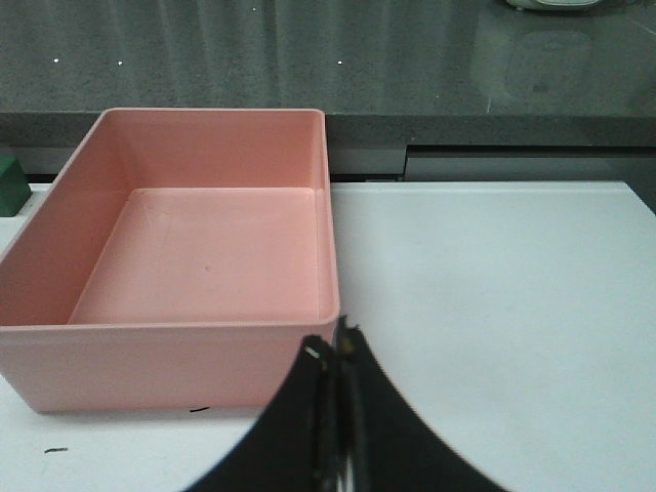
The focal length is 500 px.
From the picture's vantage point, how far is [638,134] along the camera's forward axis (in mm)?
605

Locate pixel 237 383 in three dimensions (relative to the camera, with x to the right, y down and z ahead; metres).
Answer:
(-0.062, 0.107, 0.361)

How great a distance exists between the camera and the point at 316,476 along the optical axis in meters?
0.07

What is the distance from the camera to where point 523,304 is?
475mm

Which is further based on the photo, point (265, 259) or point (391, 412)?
point (265, 259)

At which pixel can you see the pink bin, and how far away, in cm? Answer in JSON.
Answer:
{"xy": [195, 257], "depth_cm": 51.4}

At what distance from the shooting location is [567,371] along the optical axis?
41.8 centimetres

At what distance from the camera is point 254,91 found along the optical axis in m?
0.62

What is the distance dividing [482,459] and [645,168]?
47.1 centimetres

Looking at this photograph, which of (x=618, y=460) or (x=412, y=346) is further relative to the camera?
(x=412, y=346)

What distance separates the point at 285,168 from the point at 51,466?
374mm

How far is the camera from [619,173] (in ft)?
2.11

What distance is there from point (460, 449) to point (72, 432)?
28.0cm

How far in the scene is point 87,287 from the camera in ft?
1.56

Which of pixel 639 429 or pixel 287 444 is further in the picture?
pixel 639 429

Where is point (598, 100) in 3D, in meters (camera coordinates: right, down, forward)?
(0.334, -0.163, 0.623)

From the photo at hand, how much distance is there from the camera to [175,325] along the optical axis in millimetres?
316

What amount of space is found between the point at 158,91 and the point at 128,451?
1.365 ft
